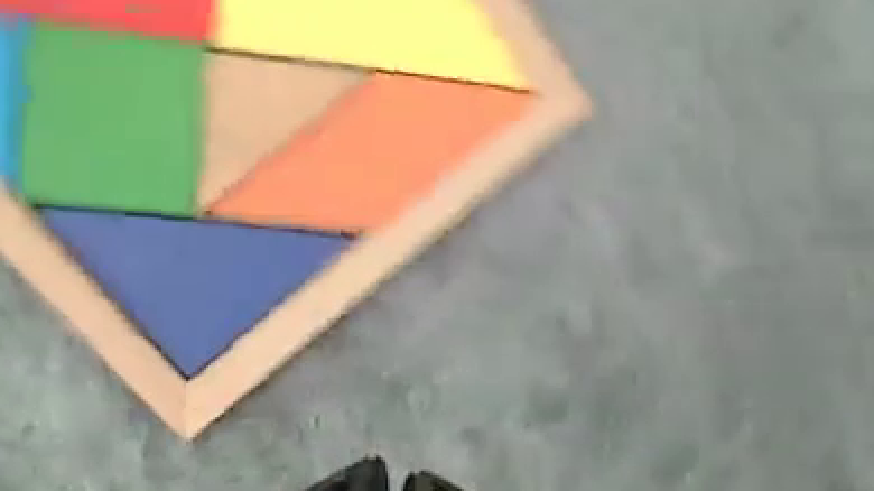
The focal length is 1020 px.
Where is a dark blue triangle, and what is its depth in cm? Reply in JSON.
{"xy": [196, 281], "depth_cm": 23.0}
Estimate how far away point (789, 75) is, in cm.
25.3
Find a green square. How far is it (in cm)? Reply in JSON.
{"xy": [113, 106], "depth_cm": 22.0}
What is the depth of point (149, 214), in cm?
22.6
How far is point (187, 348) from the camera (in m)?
0.232
